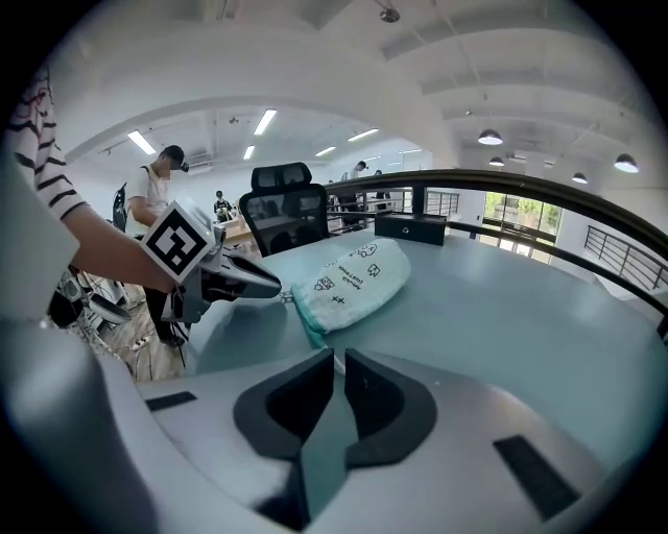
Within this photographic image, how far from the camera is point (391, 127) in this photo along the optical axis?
264.6cm

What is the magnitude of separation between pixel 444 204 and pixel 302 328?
618.0 centimetres

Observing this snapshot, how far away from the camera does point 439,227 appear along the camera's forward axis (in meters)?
0.414

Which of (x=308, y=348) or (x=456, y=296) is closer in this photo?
(x=308, y=348)

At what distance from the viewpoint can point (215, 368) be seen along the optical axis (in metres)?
0.148

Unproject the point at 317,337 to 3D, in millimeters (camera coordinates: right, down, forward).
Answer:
(-22, 83, 182)

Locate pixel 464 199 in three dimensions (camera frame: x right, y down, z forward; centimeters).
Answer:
(462.8, -251.1, 447.6)

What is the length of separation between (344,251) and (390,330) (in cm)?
30.2

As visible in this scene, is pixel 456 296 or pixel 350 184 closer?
pixel 456 296

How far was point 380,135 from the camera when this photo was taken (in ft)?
12.987

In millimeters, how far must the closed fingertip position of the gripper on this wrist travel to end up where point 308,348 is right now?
86

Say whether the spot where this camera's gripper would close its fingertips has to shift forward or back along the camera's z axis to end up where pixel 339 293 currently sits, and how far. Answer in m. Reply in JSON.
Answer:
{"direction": "forward", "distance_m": 0.099}

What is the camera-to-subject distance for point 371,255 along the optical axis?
236 mm

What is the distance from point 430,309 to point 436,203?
573.7cm

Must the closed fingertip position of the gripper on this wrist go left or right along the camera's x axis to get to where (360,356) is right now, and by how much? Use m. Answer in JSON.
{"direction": "right", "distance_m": 0.022}

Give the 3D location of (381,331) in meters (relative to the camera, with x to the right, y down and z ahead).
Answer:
(0.058, 0.079, 0.191)

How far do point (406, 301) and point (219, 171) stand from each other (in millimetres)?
5893

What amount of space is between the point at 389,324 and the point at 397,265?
0.089 meters

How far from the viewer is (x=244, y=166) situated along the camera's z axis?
4.039 metres

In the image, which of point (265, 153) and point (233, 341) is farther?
point (265, 153)

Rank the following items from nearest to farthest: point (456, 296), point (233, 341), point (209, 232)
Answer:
1. point (209, 232)
2. point (233, 341)
3. point (456, 296)

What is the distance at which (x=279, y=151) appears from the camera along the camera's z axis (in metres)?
4.314

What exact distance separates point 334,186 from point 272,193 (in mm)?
470

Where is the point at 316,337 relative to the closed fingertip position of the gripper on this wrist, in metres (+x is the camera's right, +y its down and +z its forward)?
(-0.017, 0.030, 0.076)

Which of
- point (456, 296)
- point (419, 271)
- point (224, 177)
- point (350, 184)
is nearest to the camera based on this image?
point (456, 296)

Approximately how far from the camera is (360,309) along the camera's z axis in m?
0.191

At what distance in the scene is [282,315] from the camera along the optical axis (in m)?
0.235
